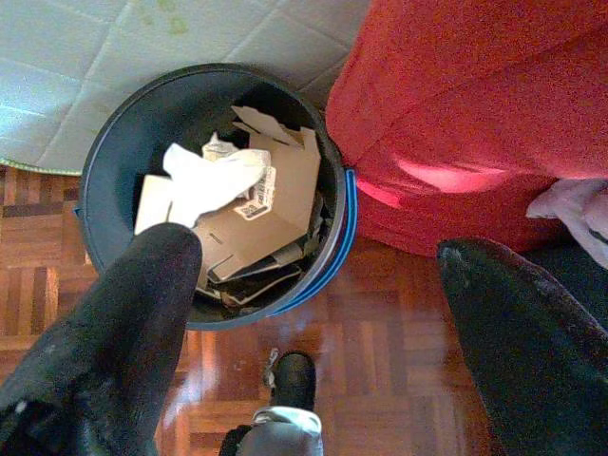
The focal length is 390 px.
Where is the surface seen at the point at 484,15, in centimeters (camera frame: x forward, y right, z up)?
(13.3, 6.3, 7.4)

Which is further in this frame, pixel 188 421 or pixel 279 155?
pixel 188 421

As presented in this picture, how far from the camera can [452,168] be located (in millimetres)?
268

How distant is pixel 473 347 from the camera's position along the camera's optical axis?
89mm

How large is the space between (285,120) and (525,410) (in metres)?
0.46

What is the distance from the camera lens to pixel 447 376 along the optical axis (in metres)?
0.62

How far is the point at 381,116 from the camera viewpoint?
0.25 metres

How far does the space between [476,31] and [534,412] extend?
0.13 metres

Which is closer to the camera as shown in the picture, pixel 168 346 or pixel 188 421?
pixel 168 346

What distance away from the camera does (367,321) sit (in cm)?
64.7

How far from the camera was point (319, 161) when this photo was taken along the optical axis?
1.558 feet

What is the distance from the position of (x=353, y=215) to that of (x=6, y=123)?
47.4 centimetres

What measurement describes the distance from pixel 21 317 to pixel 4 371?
0.10 m

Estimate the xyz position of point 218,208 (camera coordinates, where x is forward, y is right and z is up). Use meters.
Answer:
(0.565, -0.127, 0.025)

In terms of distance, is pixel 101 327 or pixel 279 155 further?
pixel 279 155

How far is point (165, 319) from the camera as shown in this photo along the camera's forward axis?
0.244 feet

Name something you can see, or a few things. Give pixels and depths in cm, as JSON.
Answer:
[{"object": "black bin", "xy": [113, 142], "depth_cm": 44.8}]

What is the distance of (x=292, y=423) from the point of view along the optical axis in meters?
0.31
